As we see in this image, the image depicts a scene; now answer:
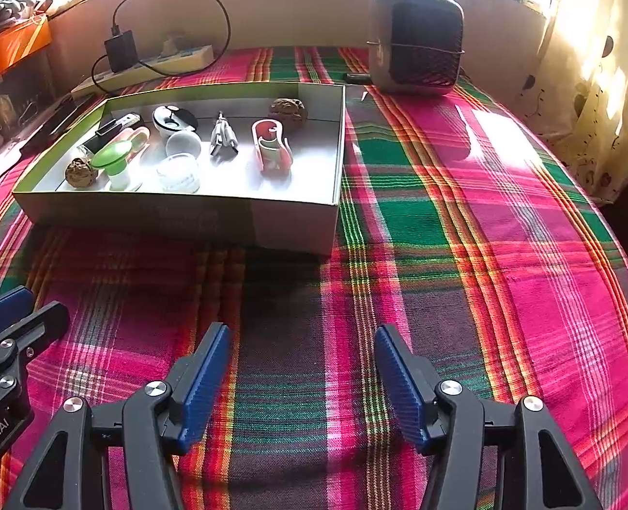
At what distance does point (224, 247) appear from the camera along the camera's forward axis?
15.2 centimetres

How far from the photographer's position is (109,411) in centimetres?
6.2

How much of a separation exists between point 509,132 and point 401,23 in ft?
0.571

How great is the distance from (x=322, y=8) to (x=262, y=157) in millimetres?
422

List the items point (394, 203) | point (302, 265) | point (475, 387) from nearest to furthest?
point (475, 387), point (302, 265), point (394, 203)

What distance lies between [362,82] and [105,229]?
0.321 m

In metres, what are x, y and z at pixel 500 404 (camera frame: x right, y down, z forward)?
(0.057, 0.045, 0.069)

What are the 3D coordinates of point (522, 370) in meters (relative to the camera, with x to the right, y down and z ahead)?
(0.104, 0.057, 0.113)

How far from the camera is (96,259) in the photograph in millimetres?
145

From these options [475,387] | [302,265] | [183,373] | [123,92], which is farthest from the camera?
[123,92]

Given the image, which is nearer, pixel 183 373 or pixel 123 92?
pixel 183 373

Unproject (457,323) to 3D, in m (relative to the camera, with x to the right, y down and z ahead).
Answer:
(0.070, 0.033, 0.130)

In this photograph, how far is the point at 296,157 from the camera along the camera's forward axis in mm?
204

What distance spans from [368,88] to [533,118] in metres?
0.499

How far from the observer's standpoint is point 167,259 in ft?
0.484

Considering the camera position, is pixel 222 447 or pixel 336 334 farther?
pixel 336 334

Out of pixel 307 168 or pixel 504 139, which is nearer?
pixel 307 168

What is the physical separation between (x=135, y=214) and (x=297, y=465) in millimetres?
144

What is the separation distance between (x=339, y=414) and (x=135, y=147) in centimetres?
24.4

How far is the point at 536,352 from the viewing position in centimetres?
11.9

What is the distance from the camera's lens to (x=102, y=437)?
5.5 cm

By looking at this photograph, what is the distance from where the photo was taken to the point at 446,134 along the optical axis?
248 millimetres

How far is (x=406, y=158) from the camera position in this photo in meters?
0.214
